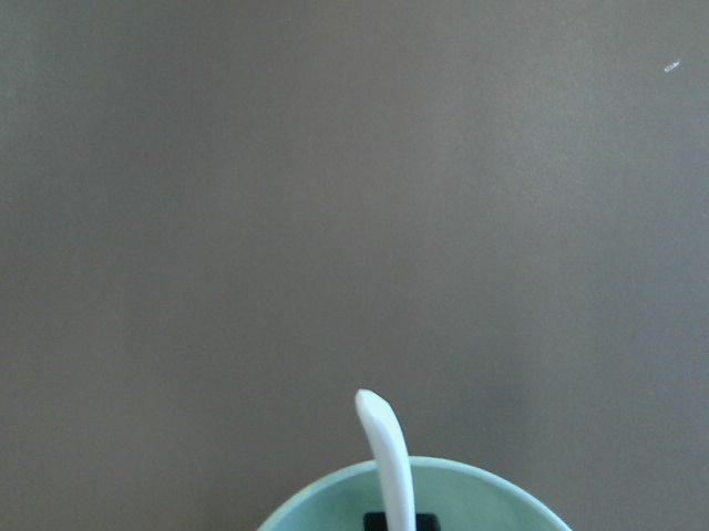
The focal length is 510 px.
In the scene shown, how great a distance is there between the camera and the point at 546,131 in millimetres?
256

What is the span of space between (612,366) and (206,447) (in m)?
0.183

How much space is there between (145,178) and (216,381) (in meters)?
0.112

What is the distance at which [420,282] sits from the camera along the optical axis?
241mm

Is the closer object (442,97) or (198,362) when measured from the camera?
(198,362)

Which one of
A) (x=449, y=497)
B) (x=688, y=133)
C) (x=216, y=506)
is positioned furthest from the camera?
(x=688, y=133)

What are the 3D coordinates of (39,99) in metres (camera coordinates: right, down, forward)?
(-0.175, -0.091, 0.283)

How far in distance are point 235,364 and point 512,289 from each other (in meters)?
0.133

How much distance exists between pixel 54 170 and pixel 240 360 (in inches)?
5.71

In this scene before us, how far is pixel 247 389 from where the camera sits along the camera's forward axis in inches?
9.22

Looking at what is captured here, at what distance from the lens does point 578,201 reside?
0.804 feet

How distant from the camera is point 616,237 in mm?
240

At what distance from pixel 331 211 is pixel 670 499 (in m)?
0.193

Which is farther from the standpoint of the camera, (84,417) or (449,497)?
(84,417)

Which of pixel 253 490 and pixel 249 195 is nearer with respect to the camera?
pixel 253 490

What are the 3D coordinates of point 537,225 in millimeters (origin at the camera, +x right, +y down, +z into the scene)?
(87, -18, 244)

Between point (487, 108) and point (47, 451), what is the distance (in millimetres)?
268

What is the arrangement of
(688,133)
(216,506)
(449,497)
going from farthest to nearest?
(688,133)
(216,506)
(449,497)

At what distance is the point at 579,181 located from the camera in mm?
248

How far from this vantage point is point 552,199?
246 mm

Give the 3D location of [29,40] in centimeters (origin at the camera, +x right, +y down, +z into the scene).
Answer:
(-18.8, -12.9, 29.3)

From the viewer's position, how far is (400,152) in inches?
10.18

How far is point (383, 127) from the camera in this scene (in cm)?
26.3
